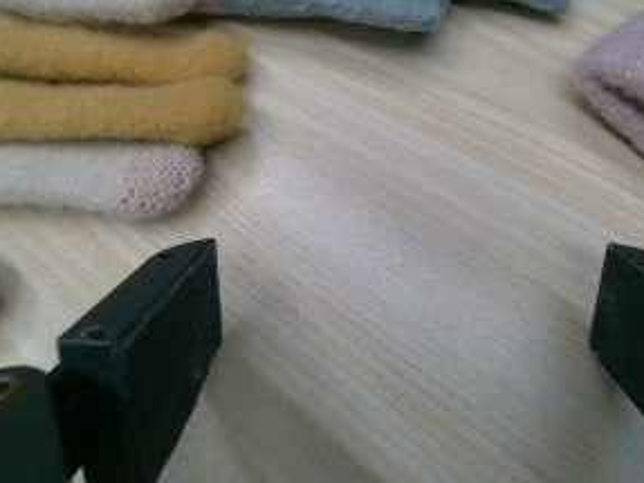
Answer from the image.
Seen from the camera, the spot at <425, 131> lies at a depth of 13.0 centimetres.
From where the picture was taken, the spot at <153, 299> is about 6.9 centimetres away.
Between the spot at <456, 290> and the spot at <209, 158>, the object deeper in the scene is the spot at <209, 158>.
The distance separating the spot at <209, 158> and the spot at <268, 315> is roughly 4.7 centimetres.
